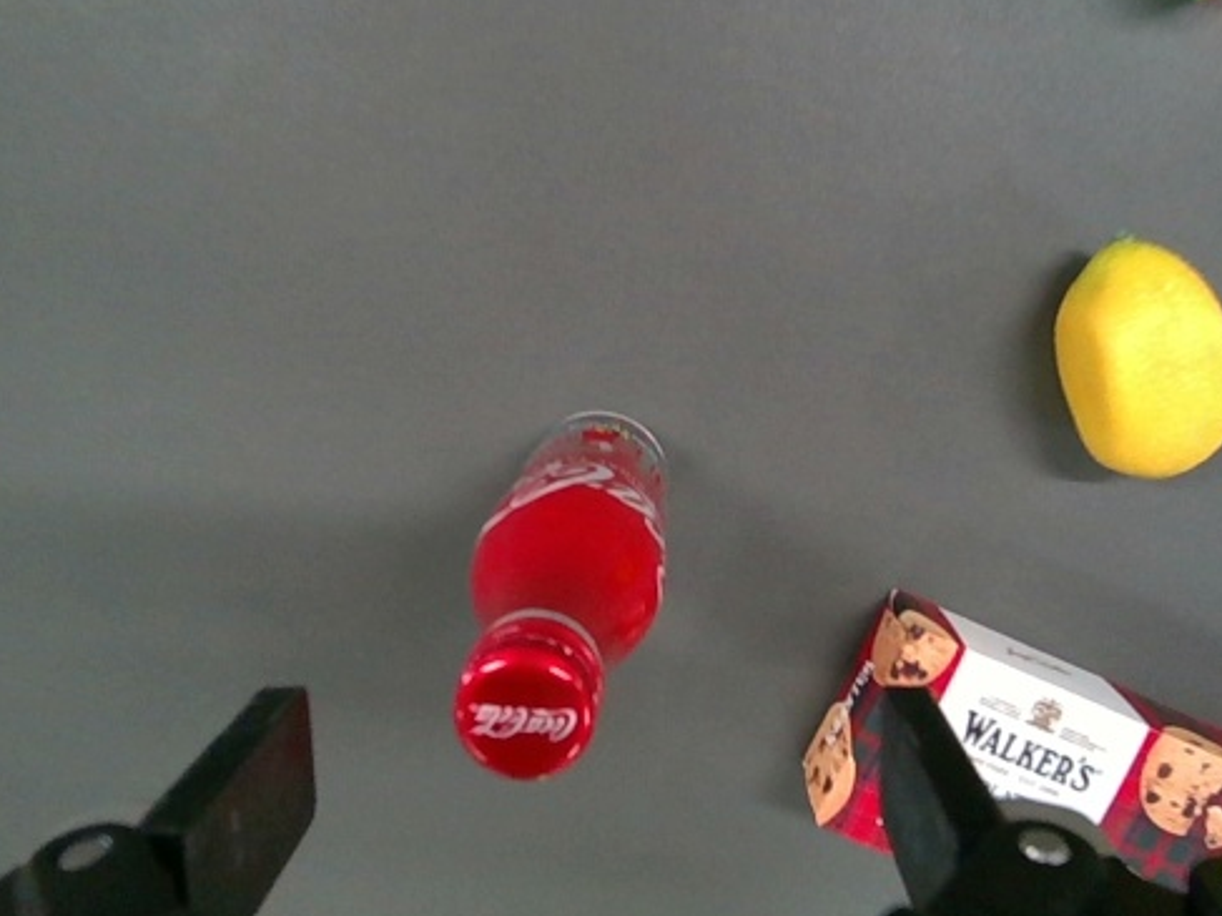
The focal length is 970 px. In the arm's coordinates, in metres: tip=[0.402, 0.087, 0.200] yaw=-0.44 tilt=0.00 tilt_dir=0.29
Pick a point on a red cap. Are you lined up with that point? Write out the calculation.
Red cap: at (530, 678)
Spot straight below the gripper: (608, 545)
Error right in the image ≈ -0.014 m
Error up in the image ≈ -0.010 m
Image right, in the arm's axes = (cos(yaw), sin(yaw)) = (cos(-0.44), sin(-0.44)) = (0.905, -0.426)
Image up, in the arm's axes = (-sin(yaw), cos(yaw)) = (0.426, 0.905)
Move = error right × image right + error up × image up = -0.014 × (0.905, -0.426) + (-0.010) × (0.426, 0.905) = (-0.017, -0.003) m
Goal = tip + move = (0.402, 0.087) + (-0.017, -0.003) = (0.385, 0.084) m
Distance to move = √((-0.017)² + (-0.003)²) = 0.017 m
Lined up (within 0.02 m)? 0.017 < 0.02, so yes
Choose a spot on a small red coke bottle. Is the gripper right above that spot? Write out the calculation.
Small red coke bottle: at (570, 545)
Spot straight below the gripper: (608, 545)
Error right in the image ≈ -0.009 m
Error up in the image ≈ 0.001 m
Image right, in the arm's axes = (cos(yaw), sin(yaw)) = (cos(-0.44), sin(-0.44)) = (0.905, -0.426)
Image up, in the arm's axes = (-sin(yaw), cos(yaw)) = (0.426, 0.905)
Move = error right × image right + error up × image up = -0.009 × (0.905, -0.426) + 0.001 × (0.426, 0.905) = (-0.008, 0.005) m
Goal = tip + move = (0.402, 0.087) + (-0.008, 0.005) = (0.394, 0.092) m
Distance to move = √((-0.008)² + 0.005²) = 0.009 m
Lined up (within 0.02 m)? 0.009 < 0.02, so yes
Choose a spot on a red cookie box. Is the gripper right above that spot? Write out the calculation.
Red cookie box: at (1178, 791)
Spot straight below the gripper: (608, 545)
Error right in the image ≈ 0.197 m
Error up in the image ≈ -0.124 m
Image right, in the arm's axes = (cos(yaw), sin(yaw)) = (cos(-0.44), sin(-0.44)) = (0.905, -0.426)
Image up, in the arm's axes = (-sin(yaw), cos(yaw)) = (0.426, 0.905)
Move = error right × image right + error up × image up = 0.197 × (0.905, -0.426) + (-0.124) × (0.426, 0.905) = (0.125, -0.196) m
Goal = tip + move = (0.402, 0.087) + (0.125, -0.196) = (0.527, -0.109) m
Distance to move = √(0.125² + (-0.196)²) = 0.232 m
Lined up (within 0.02 m)? 0.232 ≥ 0.02, so no
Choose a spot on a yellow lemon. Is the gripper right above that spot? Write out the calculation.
Yellow lemon: at (1145, 345)
Spot straight below the gripper: (608, 545)
Error right in the image ≈ 0.172 m
Error up in the image ≈ 0.038 m
Image right, in the arm's axes = (cos(yaw), sin(yaw)) = (cos(-0.44), sin(-0.44)) = (0.905, -0.426)
Image up, in the arm's axes = (-sin(yaw), cos(yaw)) = (0.426, 0.905)
Move = error right × image right + error up × image up = 0.172 × (0.905, -0.426) + 0.038 × (0.426, 0.905) = (0.172, -0.039) m
Goal = tip + move = (0.402, 0.087) + (0.172, -0.039) = (0.574, 0.048) m
Distance to move = √(0.172² + (-0.039)²) = 0.176 m
Lined up (within 0.02 m)? 0.176 ≥ 0.02, so no
